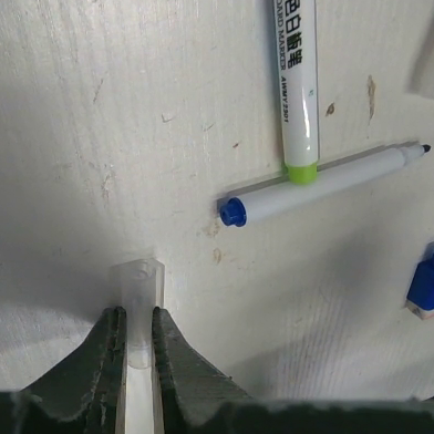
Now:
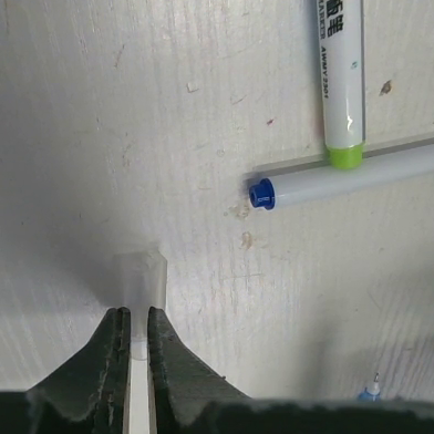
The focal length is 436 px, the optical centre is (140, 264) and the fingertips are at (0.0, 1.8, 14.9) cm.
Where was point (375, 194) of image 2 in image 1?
[324, 203]
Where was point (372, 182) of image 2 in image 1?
[324, 193]
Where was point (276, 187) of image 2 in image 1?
[245, 205]
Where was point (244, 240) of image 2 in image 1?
[214, 256]
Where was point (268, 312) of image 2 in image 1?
[235, 319]
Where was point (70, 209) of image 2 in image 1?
[50, 244]
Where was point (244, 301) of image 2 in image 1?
[214, 312]
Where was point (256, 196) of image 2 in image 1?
[228, 215]
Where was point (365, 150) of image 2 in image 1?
[317, 165]
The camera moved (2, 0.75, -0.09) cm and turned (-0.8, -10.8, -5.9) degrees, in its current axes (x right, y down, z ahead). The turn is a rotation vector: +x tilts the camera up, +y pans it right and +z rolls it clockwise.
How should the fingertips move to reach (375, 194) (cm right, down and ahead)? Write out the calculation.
Same point in image 1: (324, 203)
Lens distortion: small
Corrected for the turn = (324, 203) rotated by (0.8, 10.8, 5.9) degrees = (437, 216)
Shift in x = 437 - 375 = 62 px
Pixels from centre = 437 - 140 = 297 px
Depth = (focal length * move right - pixels from centre * move ahead) / shift = (436 * 2 - 297 * (-0.09)) / 62 = (872 - (-26.73)) / 62 = 898.73 / 62 = 14.5 cm
Right of the camera = (x - centre x) * depth / focal length = (375 - 140) * 14.5 / 436 = 7.8 cm
Down from the camera = (y - centre y) * depth / focal length = (194 - 264) * 14.5 / 436 = -2.3 cm
From the fingertips = (right, down, depth) - fingertips = (7.8, -2.3, 14.5) - (0.0, 1.8, 14.9) = (7.8, -4.1, -0.4) cm
Would the fingertips close on that exact spot? no
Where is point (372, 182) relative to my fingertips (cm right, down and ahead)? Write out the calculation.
Same point in image 1: (324, 193)
Lens distortion: small
Corrected for the turn = (324, 193) rotated by (0.8, 10.8, 5.9) degrees = (439, 205)
Shift in x = 439 - 372 = 67 px
Pixels from centre = 439 - 140 = 299 px
Depth = (focal length * move right - pixels from centre * move ahead) / shift = (436 * 2 - 299 * (-0.09)) / 67 = (872 - (-26.91)) / 67 = 898.91 / 67 = 13.4 cm
Right of the camera = (x - centre x) * depth / focal length = (372 - 140) * 13.4 / 436 = 7.1 cm
Down from the camera = (y - centre y) * depth / focal length = (182 - 264) * 13.4 / 436 = -2.5 cm
From the fingertips = (right, down, depth) - fingertips = (7.1, -2.5, 13.4) - (0.0, 1.8, 14.9) = (7.1, -4.3, -1.5) cm
Would the fingertips close on that exact spot? no
